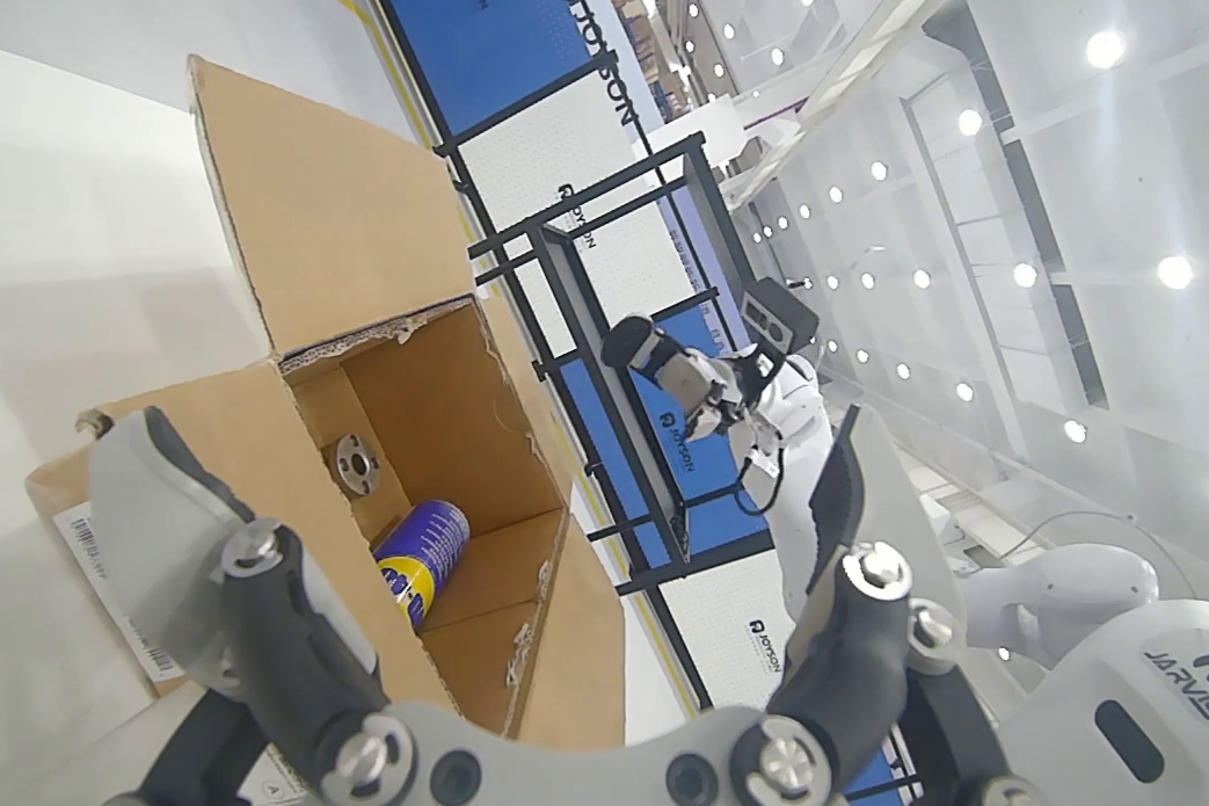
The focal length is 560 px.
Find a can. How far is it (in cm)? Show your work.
Pixel: (421, 550)
Opposite edges: (387, 537), (447, 574)
Apparent span = √((447 − 387)² + (574 − 537)²) = 70 px
Actual span ≈ 5.8 cm
Depth = focal length × actual span ÷ apparent span = 560 × 5.8 ÷ 70 = 46.4 cm
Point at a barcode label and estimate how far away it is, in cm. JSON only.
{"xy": [77, 529], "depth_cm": 25.2}
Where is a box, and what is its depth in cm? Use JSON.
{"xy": [339, 218], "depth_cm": 28.2}
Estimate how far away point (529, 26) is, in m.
3.057
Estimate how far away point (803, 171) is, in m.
6.235
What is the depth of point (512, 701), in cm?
32.2
